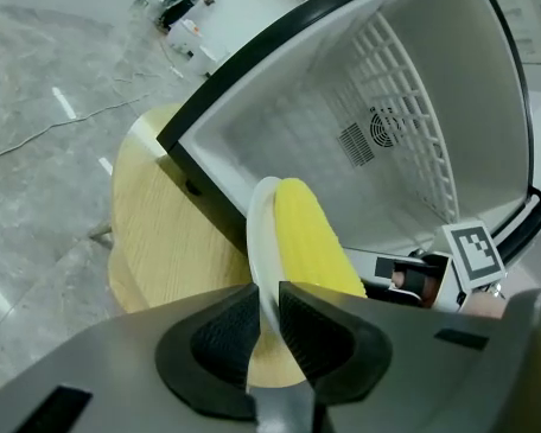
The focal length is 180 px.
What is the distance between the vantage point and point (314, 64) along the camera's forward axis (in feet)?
0.732

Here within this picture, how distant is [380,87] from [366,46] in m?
0.072

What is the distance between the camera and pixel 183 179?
0.707ft

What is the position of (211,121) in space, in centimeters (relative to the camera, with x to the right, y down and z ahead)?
(-6.0, -9.6, 16.2)

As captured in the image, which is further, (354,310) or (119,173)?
(119,173)

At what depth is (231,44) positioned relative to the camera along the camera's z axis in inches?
97.13

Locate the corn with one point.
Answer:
[311,246]

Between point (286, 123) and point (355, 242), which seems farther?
point (355, 242)

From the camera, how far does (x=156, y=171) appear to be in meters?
0.183

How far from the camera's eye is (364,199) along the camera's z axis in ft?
1.324

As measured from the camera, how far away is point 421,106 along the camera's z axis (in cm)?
16.2

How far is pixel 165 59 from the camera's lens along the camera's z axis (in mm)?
1750

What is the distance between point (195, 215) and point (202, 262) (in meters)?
0.059

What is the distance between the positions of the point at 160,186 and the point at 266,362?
0.767 feet

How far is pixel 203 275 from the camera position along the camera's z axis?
0.583 ft

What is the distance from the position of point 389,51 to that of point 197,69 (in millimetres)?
3605

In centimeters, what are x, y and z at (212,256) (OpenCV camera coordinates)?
(-6.6, 4.8, 20.2)
